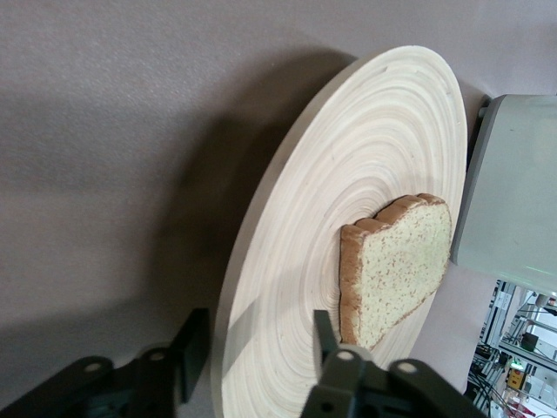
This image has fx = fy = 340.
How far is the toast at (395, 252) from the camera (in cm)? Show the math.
True size ≈ 11.4 cm
Endpoints: (395, 199), (395, 326)
Size in the image = 326 - 199 = 127 px
Depth = focal length * true size / size in the image = 340 * 11.4 / 127 = 30.5 cm
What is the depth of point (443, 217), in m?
0.315
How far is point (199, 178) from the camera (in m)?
0.157
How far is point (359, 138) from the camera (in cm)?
20.5
